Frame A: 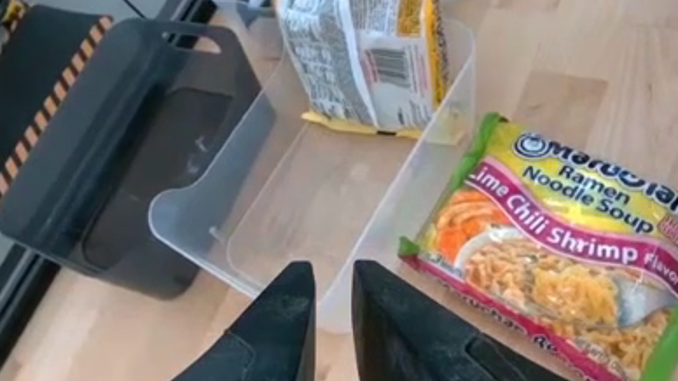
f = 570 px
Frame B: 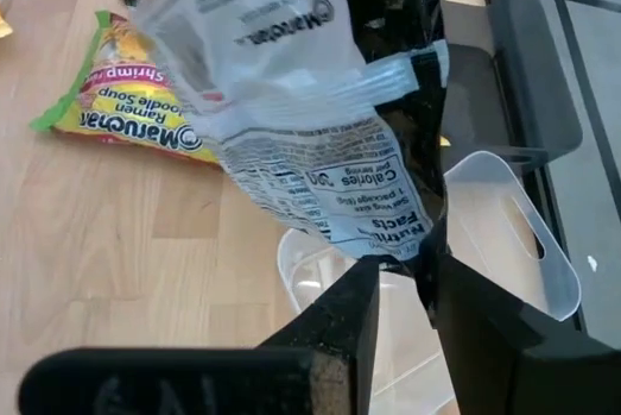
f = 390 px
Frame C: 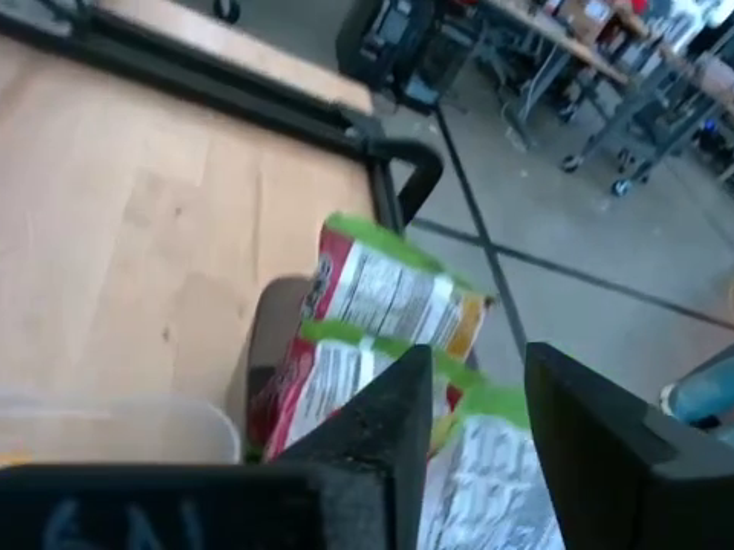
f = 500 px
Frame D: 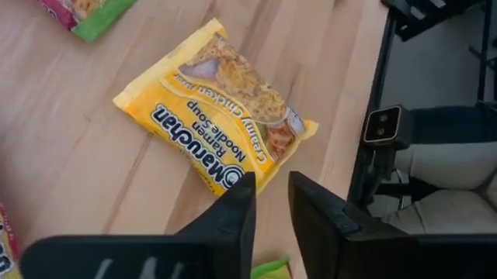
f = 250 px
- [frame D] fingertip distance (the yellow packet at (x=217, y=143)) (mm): 114
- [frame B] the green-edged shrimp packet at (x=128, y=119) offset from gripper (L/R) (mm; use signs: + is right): -188
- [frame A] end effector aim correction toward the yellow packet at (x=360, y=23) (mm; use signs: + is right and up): (31, 37)
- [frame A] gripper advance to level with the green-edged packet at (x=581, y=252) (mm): 162
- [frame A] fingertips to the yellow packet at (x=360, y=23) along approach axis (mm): 237
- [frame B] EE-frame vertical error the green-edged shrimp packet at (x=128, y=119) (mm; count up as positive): 15
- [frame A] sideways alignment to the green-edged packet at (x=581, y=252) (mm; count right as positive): 139
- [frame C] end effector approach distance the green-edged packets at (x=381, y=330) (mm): 154
